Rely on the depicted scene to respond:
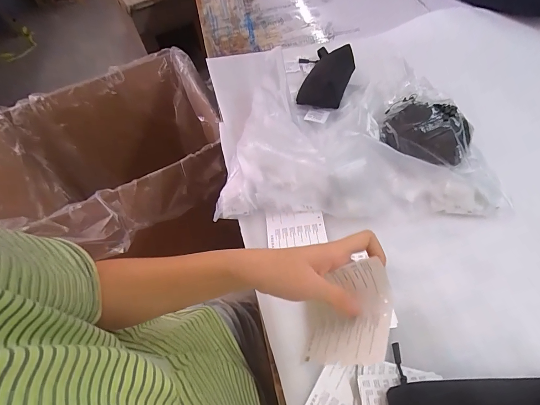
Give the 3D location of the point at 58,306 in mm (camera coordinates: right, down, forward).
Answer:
(-166, 82, 251)

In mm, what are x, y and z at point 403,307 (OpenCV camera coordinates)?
(182, 143, 422)

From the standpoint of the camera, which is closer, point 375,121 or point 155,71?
point 375,121

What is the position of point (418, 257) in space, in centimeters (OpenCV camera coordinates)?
(22.0, 8.0, 45.3)

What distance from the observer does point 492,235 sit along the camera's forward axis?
0.45 metres

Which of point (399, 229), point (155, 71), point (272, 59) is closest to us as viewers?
point (399, 229)

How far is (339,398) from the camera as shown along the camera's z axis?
364 mm

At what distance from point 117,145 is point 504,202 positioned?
1157mm

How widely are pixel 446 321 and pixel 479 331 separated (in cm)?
3.8

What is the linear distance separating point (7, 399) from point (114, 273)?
17.2 cm

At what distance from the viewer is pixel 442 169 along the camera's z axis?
0.48m

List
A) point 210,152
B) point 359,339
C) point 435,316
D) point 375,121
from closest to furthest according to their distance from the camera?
point 359,339 → point 435,316 → point 375,121 → point 210,152

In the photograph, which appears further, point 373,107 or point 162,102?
point 162,102

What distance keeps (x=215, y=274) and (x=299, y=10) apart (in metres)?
0.85

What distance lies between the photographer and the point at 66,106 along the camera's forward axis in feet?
3.42

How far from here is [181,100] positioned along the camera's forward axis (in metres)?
1.10

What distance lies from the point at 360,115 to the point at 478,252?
279 millimetres

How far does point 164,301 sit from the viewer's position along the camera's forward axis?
12.66 inches

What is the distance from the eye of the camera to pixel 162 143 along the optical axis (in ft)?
3.82

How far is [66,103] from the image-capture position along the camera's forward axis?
3.401 feet

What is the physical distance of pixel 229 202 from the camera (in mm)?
491

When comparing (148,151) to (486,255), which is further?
(148,151)

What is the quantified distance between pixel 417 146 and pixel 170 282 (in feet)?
1.38
